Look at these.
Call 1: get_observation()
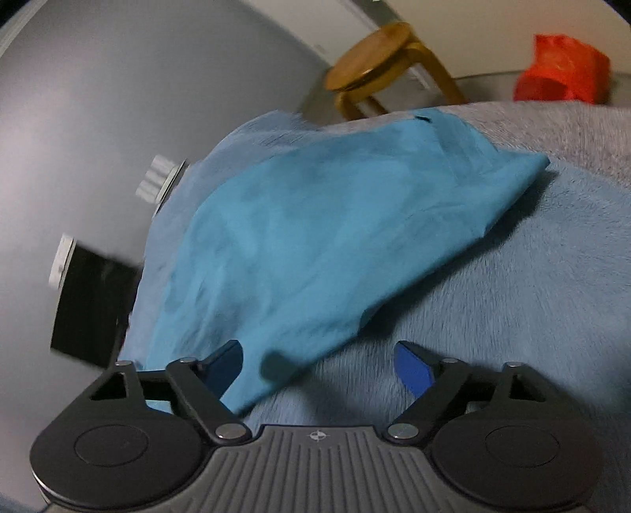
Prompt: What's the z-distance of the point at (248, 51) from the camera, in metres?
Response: 1.767 metres

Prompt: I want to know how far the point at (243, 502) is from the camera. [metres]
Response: 0.037 metres

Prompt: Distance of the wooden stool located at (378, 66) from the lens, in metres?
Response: 0.675 metres

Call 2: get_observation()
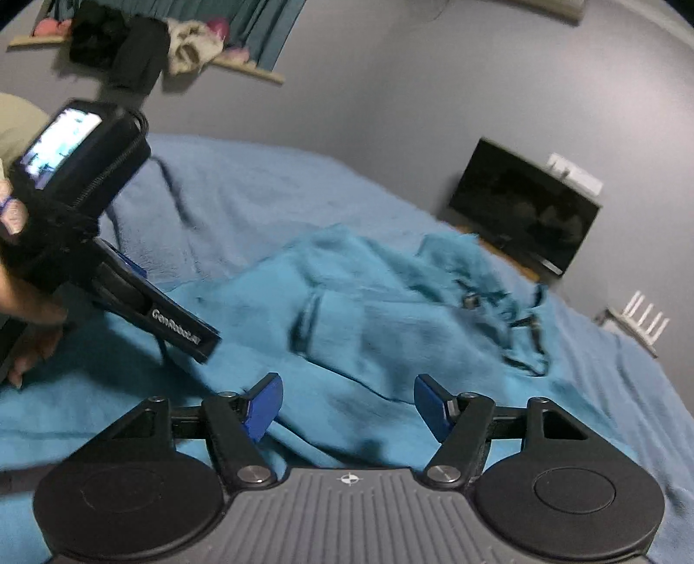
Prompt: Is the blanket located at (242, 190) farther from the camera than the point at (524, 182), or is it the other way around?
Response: the point at (524, 182)

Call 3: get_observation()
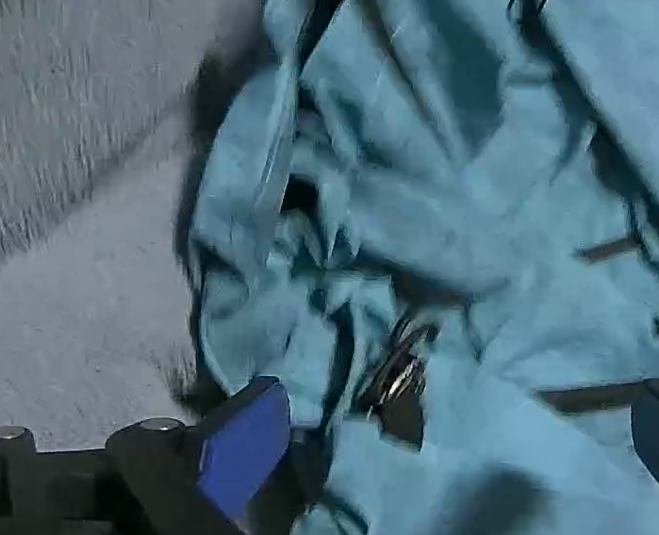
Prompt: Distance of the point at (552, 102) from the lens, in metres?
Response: 0.490 metres

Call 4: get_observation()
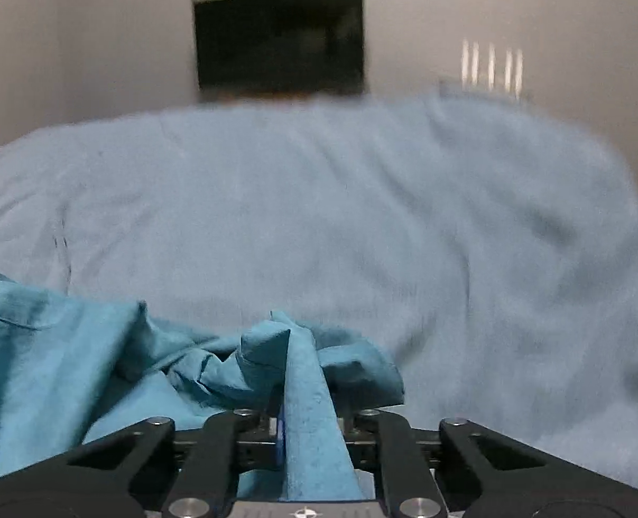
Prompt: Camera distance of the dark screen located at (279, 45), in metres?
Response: 1.557 metres

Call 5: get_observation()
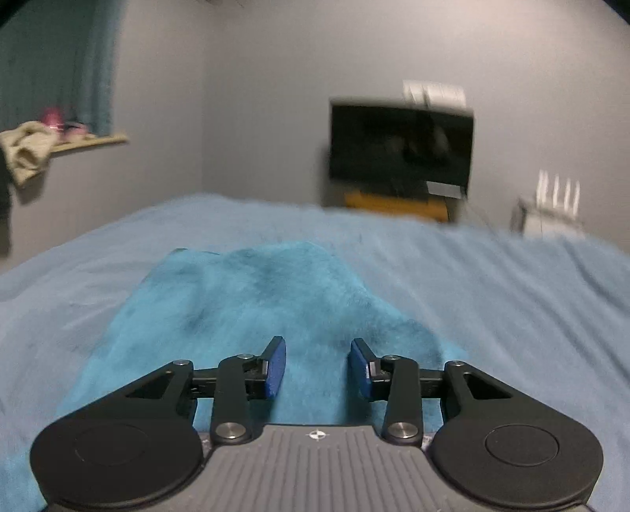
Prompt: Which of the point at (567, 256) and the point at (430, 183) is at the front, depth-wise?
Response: the point at (567, 256)

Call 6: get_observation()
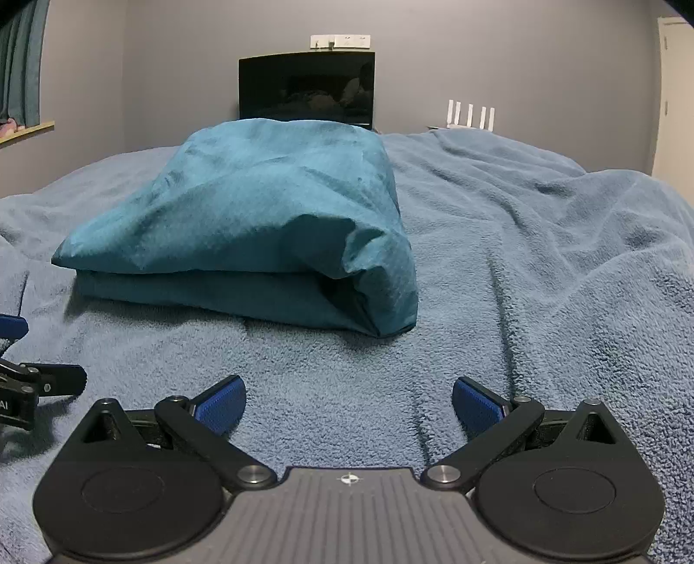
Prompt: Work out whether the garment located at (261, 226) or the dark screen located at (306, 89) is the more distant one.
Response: the dark screen

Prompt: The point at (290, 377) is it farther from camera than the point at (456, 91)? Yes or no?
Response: no

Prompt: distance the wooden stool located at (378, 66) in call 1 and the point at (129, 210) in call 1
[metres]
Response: 1.722 metres

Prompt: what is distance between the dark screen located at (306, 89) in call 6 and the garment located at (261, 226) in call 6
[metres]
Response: 1.729 metres

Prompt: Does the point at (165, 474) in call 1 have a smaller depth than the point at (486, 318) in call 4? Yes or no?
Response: yes

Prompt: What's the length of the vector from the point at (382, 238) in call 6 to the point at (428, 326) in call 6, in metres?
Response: 0.050 metres

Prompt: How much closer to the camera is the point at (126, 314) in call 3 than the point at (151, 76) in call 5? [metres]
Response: 1.220 metres

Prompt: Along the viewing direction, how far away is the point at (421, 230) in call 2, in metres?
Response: 0.687 metres

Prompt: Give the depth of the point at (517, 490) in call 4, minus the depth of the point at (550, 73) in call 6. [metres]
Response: -1.214 metres

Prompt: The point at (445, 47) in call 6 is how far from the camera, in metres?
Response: 1.339 metres

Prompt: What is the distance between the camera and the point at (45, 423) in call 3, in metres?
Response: 0.186 metres

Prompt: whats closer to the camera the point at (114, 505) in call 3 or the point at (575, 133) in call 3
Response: the point at (114, 505) in call 3

